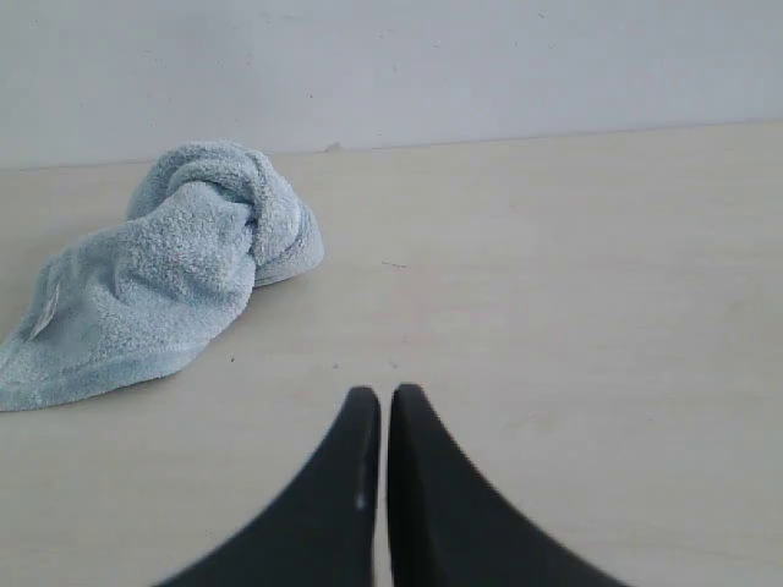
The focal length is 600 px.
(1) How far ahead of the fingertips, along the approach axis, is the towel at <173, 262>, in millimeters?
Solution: 251
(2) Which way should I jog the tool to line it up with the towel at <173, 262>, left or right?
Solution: left
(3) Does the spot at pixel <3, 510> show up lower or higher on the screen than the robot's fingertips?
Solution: lower
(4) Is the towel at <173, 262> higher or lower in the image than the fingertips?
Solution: higher
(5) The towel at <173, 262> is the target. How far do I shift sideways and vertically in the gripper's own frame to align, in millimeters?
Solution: left 130 / down 54
